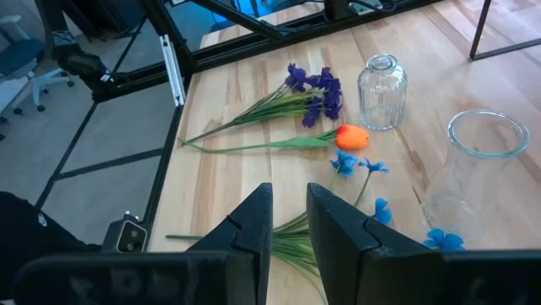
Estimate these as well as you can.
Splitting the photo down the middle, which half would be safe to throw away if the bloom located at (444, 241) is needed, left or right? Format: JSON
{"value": "left"}
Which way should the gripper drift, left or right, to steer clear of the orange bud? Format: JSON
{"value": "left"}
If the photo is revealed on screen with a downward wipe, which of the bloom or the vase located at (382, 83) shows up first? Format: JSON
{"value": "the vase"}
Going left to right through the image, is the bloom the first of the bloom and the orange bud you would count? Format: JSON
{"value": "no"}
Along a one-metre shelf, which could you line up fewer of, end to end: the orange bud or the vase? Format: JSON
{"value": "the vase"}
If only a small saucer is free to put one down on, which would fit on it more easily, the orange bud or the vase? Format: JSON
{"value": "the orange bud"}
